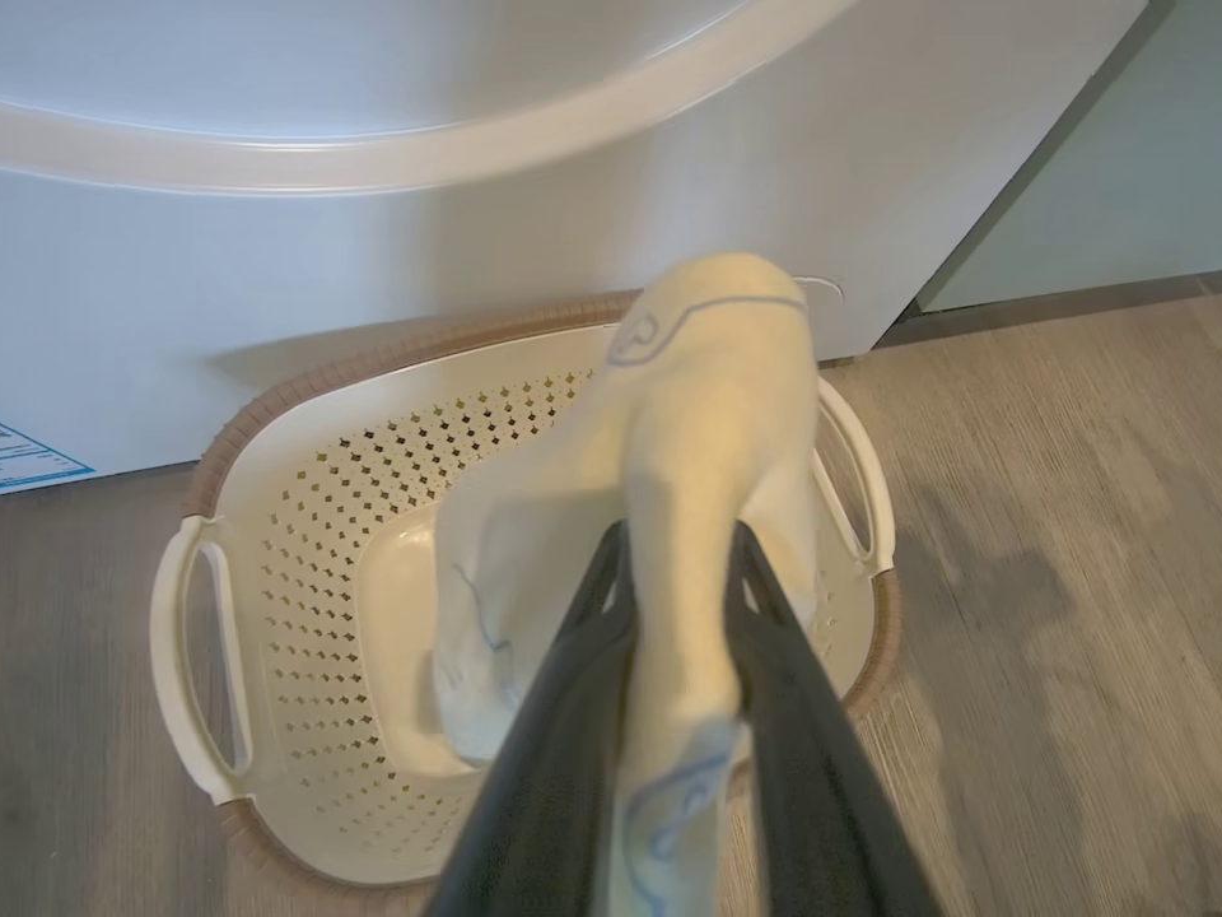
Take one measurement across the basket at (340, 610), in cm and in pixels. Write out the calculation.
Physical span ≈ 22.6 cm
Opposite edges: (261, 866), (426, 335)
Apparent span = √((426 - 261)² + (866 - 335)²) = 556 px
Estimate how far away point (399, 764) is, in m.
0.351
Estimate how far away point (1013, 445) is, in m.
0.508
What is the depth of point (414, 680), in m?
0.376
